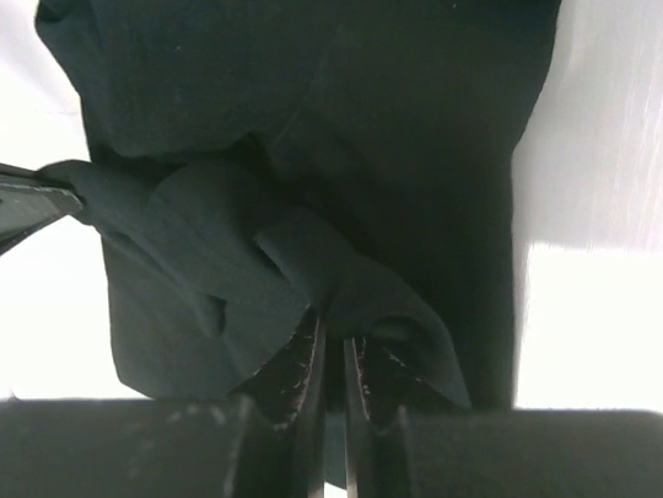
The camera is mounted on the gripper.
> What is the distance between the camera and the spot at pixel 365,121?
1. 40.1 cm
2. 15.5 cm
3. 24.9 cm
2.
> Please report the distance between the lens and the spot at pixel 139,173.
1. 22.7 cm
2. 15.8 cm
1.
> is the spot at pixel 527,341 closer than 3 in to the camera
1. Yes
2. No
2.
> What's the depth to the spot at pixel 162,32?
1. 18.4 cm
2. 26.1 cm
1.
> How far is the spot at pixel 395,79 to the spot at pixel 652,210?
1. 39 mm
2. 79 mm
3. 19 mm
2.
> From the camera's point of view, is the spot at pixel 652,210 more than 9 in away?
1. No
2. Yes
1.
